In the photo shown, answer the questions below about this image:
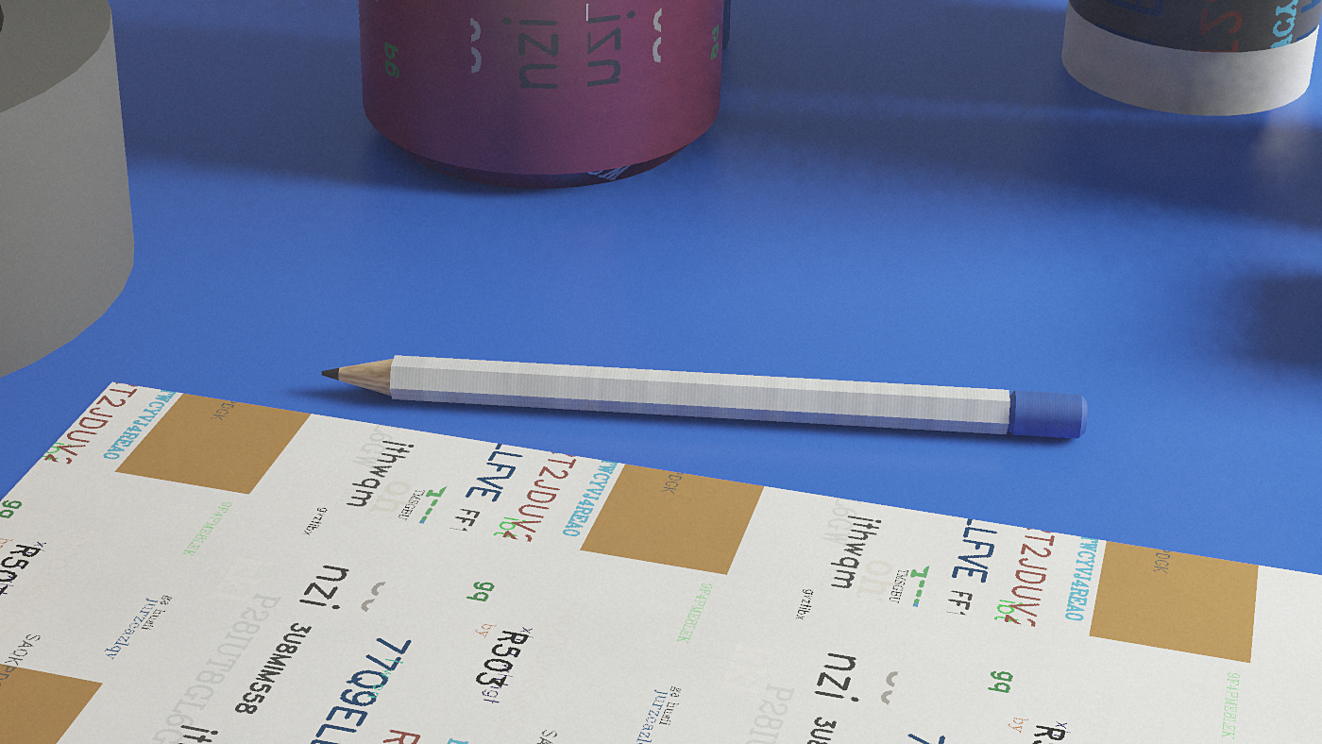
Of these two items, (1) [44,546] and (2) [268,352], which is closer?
(1) [44,546]

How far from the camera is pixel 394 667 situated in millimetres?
345

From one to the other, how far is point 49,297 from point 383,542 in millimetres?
88

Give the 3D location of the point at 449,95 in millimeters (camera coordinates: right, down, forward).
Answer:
(-42, -55, 473)

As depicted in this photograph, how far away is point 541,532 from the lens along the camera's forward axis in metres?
0.38

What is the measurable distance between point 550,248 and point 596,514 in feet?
0.31

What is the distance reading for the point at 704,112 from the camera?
0.49 m

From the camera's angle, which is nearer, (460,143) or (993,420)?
(993,420)

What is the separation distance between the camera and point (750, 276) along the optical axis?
1.490 feet

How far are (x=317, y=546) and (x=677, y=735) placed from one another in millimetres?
72

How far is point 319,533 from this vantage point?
374 mm

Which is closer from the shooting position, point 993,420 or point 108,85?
point 993,420

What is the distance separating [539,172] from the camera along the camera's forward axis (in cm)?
47.7

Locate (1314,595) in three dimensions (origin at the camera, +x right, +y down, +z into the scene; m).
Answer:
(0.101, 0.034, 0.366)

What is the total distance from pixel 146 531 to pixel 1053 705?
0.469 feet

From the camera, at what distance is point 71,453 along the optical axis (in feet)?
1.29

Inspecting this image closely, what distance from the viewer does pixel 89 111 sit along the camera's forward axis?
0.42 metres
